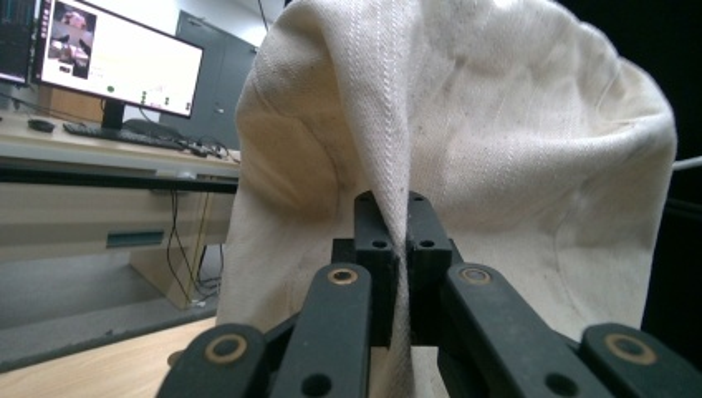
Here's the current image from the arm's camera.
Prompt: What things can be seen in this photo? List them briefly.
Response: Gripper, cloth, desk, monitors, keyboard, mouse, cables

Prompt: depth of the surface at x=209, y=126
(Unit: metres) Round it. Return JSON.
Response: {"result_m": 3.8}

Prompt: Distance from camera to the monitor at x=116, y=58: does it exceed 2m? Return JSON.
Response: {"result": false}

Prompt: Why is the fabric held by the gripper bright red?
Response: The fabric isn't bright red; it is a cream or off-white color.

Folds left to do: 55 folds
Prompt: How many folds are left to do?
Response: There are 55 folds left to do.

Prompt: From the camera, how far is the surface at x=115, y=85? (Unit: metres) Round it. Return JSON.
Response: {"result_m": 1.6}

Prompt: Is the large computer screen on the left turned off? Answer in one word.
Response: No

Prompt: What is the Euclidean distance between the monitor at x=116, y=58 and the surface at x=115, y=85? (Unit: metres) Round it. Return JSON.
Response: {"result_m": 0.1}

